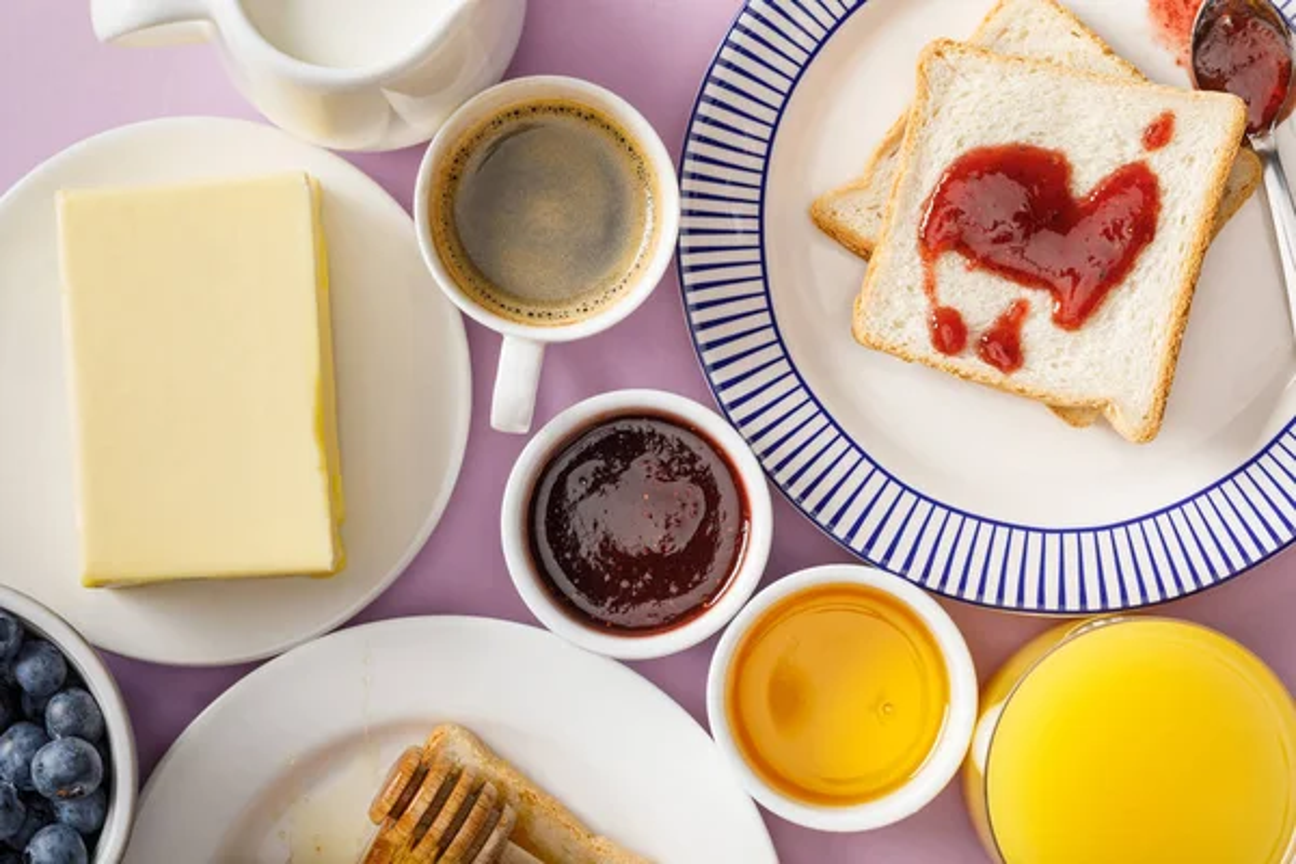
From the lens, the white bowl of honey located at (843, 698) is about 63cm away.
The camera sees the coffee cup located at (545, 219) at a depth of 63cm.
The image puts the white ceramic dish located at (567, 435) at a depth of 61cm.
The distance from the white ceramic dish located at (567, 435) to the slice of white toast located at (1096, 150) is 18cm.
